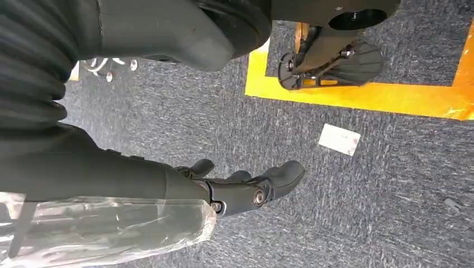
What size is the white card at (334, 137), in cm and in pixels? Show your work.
Real size ≈ 8.3 cm
Edge pixels: (321, 133), (356, 145)
Size in the image = √((356 - 321)² + (145 - 133)²) = 37 px
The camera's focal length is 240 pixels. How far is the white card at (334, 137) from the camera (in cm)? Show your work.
Distance = focal length × real size / size in the image = 240 × 8.3 / 37 = 53.8 cm
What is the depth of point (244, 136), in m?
0.717
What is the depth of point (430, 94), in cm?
46.9
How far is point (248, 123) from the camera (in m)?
0.706
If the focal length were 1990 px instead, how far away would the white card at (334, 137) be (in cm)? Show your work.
Distance = focal length × real size / size in the image = 1990 × 8.3 / 37 = 446.4 cm
